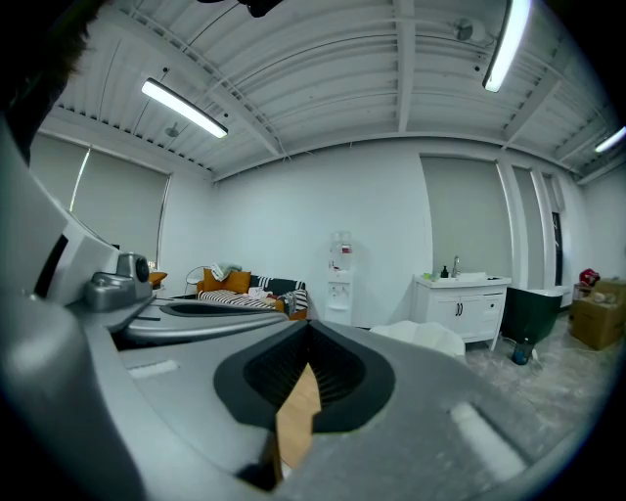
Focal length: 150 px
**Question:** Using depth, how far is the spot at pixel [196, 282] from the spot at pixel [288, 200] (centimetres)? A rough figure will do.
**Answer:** 215 centimetres.

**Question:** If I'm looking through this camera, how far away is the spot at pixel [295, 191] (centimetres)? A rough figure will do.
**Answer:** 218 centimetres.

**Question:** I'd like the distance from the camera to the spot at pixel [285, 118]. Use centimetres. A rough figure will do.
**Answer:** 161 centimetres.

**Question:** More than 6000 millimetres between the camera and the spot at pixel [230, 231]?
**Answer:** No.

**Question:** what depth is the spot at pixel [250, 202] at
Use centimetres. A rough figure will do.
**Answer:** 250 centimetres.

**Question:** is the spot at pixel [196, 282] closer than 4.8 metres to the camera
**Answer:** Yes.

